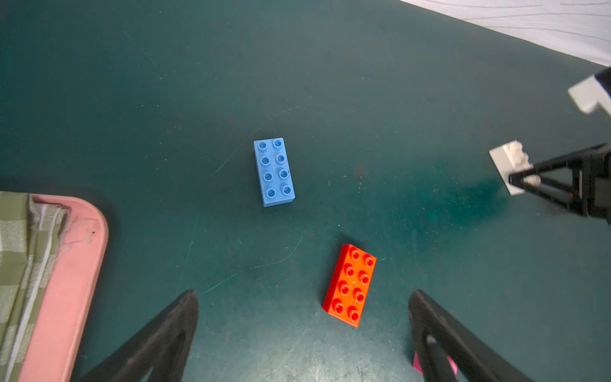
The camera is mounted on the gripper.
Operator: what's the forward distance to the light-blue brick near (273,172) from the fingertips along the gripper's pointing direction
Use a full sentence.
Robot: Along where the gripper points, the separation between its tips and the light-blue brick near (273,172) is 14 centimetres.
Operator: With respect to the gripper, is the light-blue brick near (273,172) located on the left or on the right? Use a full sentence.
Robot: Measured against the claw, the light-blue brick near (273,172) lies left.
